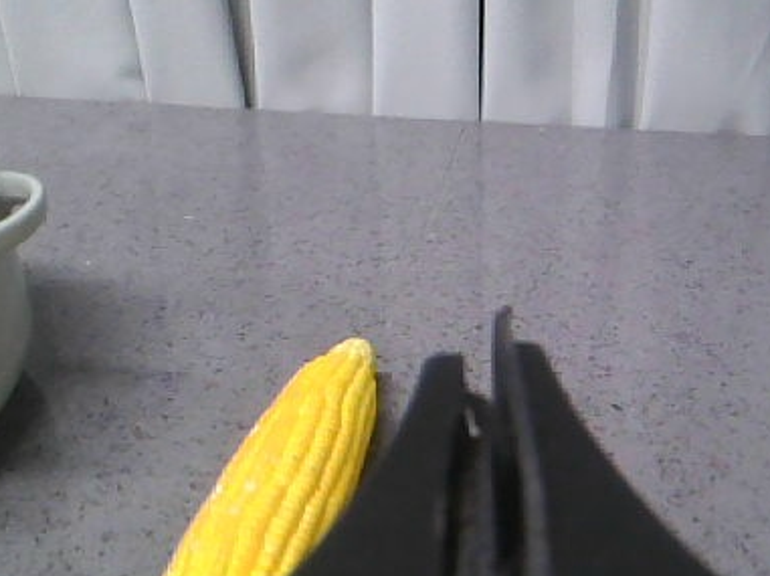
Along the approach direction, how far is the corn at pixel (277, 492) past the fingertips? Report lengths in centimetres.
Roughly 19 cm.
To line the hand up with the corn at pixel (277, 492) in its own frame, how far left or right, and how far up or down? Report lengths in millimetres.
Left: 72 mm and down: 166 mm.
